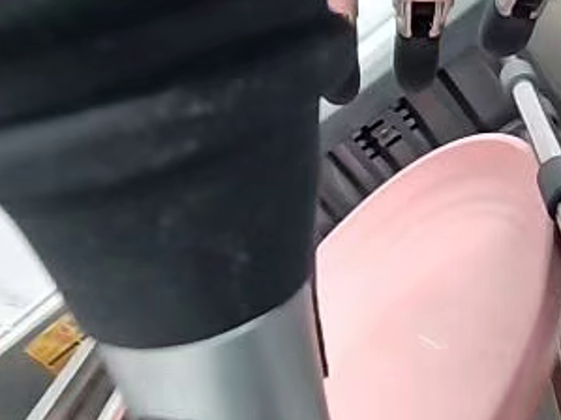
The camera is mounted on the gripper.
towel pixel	Not visible
pixel of the pink plate	(441, 314)
